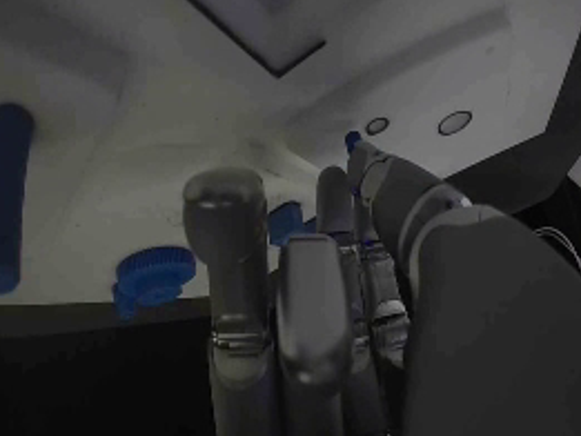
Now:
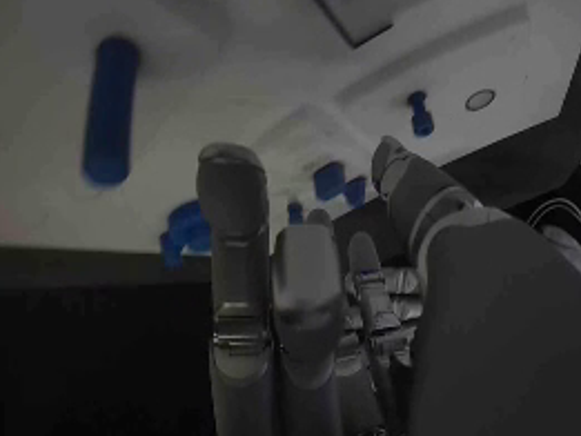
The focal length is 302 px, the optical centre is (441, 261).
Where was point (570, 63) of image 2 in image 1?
[558, 75]
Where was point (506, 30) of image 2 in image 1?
[482, 39]
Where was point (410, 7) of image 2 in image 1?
[348, 17]
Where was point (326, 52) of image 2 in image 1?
[255, 82]
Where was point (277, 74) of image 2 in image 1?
[200, 114]
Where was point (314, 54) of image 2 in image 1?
[241, 86]
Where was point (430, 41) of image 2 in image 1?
[386, 58]
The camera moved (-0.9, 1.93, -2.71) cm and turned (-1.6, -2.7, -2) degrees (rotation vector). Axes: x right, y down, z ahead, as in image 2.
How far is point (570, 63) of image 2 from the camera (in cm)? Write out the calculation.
Match in image 1: (558, 75)
Lens distortion: too large to triangulate
Estimated depth ≈ 19.3 cm
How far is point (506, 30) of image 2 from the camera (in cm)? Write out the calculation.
Match in image 1: (482, 39)
Lens distortion: too large to triangulate
Estimated depth ≈ 14.0 cm
